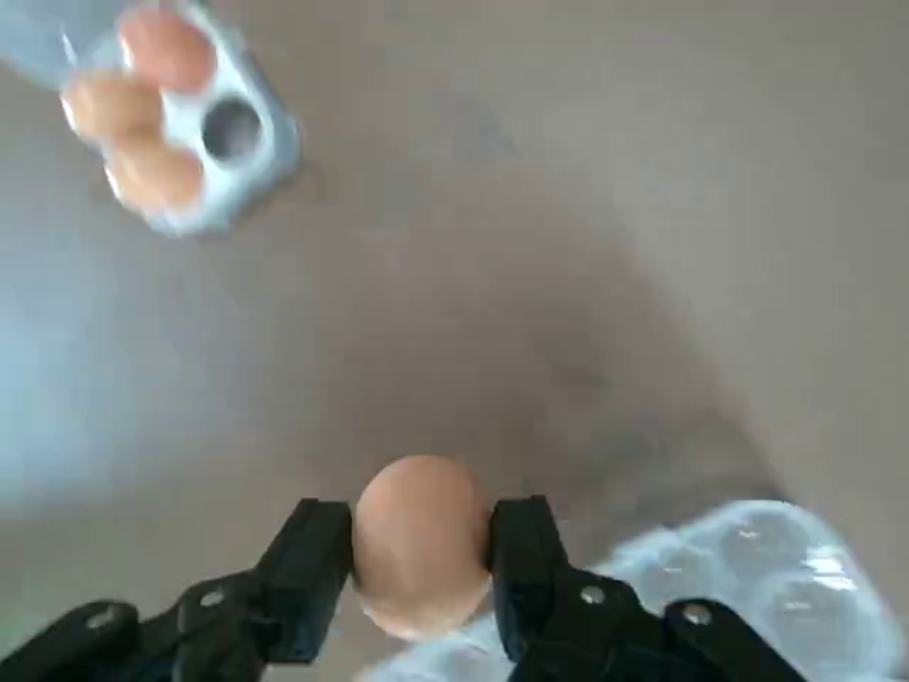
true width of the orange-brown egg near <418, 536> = 3 cm
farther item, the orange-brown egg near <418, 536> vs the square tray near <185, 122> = the square tray
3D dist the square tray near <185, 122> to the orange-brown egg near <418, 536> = 30 cm
